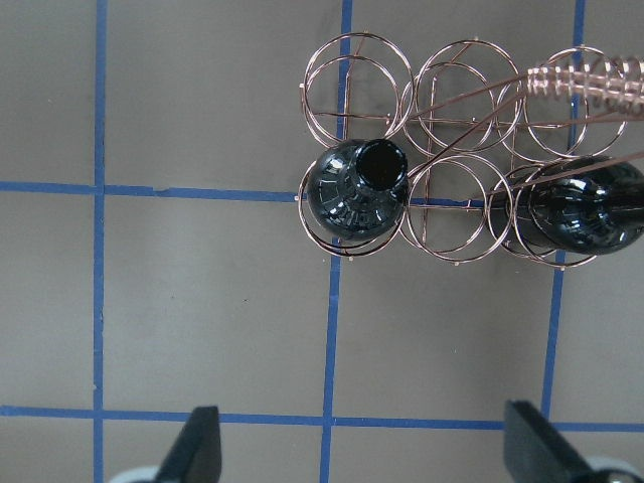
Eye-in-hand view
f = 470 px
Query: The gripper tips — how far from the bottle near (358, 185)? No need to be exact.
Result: 112 millimeters
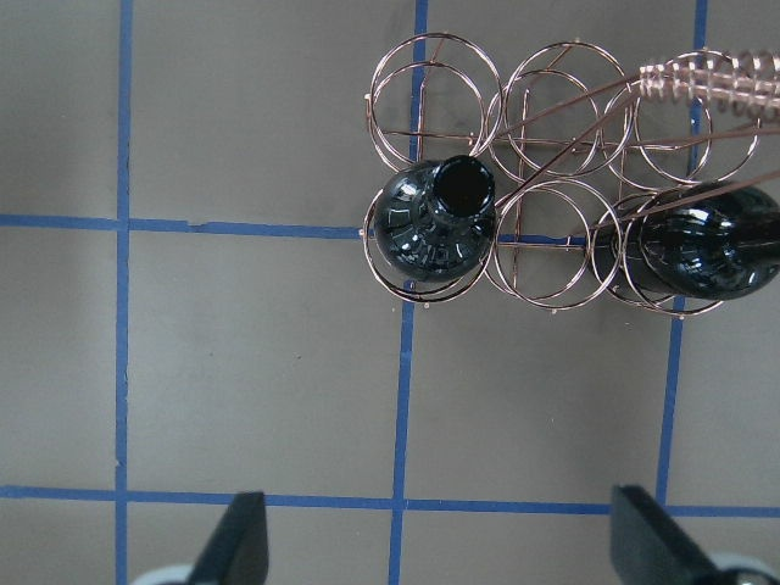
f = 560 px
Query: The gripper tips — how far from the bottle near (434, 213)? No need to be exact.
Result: 121 millimeters
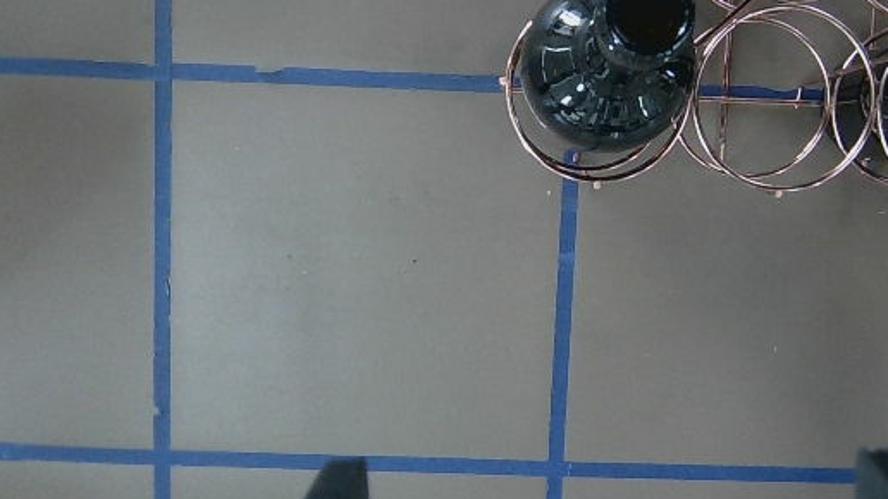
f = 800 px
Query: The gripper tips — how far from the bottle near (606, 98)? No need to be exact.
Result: 165 millimeters
